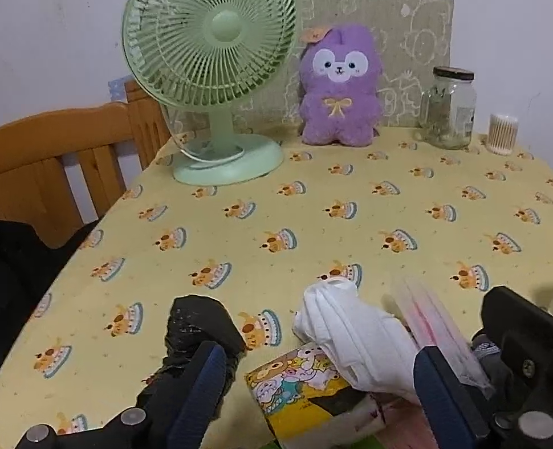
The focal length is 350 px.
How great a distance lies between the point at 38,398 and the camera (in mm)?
204

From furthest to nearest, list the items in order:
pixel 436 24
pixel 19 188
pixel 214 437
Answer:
1. pixel 19 188
2. pixel 436 24
3. pixel 214 437

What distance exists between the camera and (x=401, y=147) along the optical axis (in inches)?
22.06

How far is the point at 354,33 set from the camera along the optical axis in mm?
548

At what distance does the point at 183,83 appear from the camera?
0.369 meters

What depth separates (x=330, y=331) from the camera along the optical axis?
0.164 m

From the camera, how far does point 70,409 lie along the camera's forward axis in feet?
0.651

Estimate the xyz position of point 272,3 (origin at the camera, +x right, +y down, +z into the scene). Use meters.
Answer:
(-0.013, -0.268, 0.364)

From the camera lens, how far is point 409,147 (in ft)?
1.849

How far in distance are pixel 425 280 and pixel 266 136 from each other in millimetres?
433

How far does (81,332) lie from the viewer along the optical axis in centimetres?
26.5

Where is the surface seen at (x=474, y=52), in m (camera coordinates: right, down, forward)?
(0.381, -0.359, 0.561)

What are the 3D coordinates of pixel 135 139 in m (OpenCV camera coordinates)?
(-0.294, -0.178, 0.675)

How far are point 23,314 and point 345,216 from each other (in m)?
0.669

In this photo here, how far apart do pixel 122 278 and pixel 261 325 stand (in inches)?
6.16

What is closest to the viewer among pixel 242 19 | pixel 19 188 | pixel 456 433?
pixel 456 433

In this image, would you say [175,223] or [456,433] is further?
[175,223]

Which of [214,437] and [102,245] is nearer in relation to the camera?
[214,437]

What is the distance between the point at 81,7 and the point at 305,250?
700 mm

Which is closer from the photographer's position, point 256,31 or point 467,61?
point 256,31

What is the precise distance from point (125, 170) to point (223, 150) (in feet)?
1.130

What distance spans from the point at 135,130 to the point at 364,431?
688 millimetres

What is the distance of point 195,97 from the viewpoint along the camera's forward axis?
0.395m
